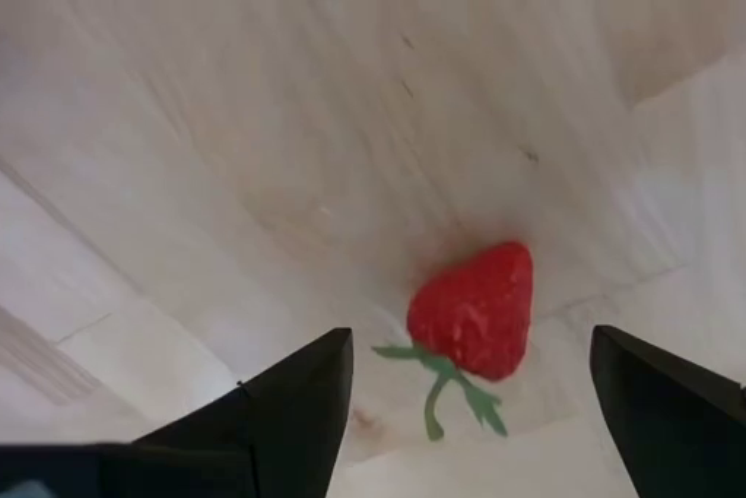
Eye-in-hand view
The range from the camera to the strawberry near (470, 305) is eleven centimetres.
